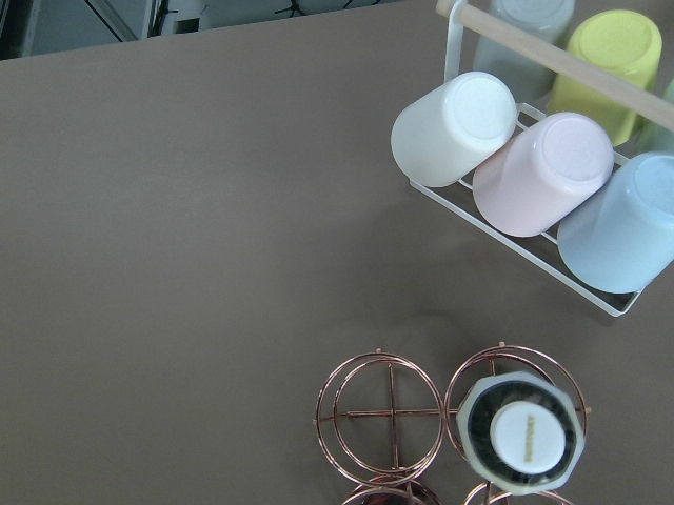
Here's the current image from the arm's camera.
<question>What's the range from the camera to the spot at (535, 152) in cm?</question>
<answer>31.2</answer>
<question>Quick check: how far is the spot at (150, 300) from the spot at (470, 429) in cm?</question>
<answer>34.7</answer>
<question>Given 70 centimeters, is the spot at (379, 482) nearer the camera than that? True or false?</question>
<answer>true</answer>
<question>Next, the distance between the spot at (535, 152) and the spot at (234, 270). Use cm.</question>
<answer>30.9</answer>
